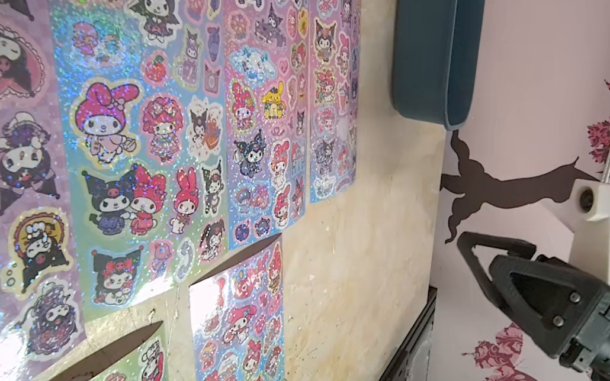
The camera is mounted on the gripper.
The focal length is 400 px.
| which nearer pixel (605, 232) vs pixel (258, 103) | pixel (258, 103) |
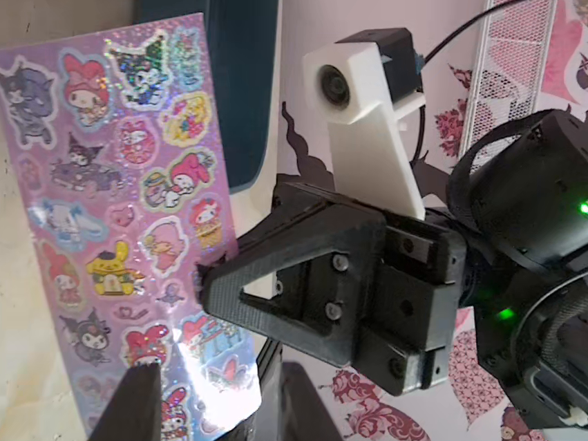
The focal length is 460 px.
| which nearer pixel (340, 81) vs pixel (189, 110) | pixel (189, 110) |
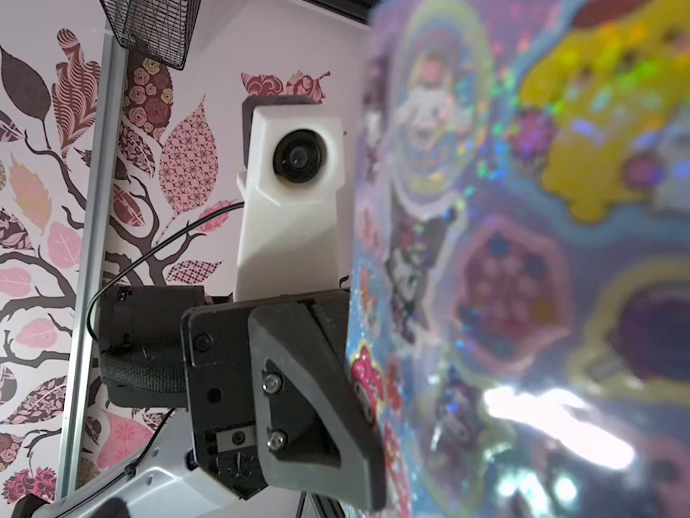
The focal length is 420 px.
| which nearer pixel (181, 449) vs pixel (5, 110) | pixel (181, 449) |
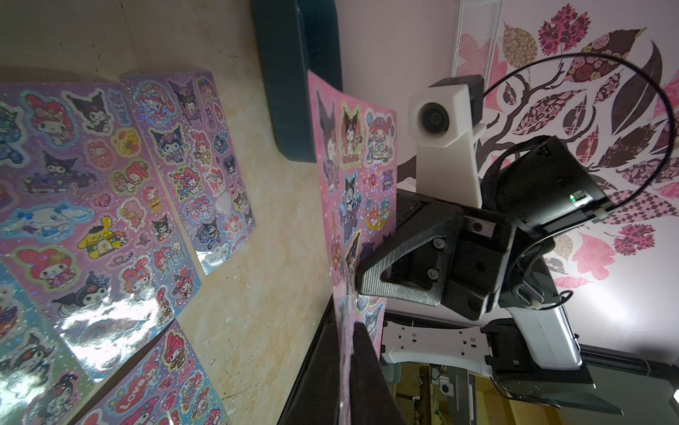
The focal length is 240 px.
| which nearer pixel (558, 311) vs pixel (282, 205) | pixel (558, 311) |
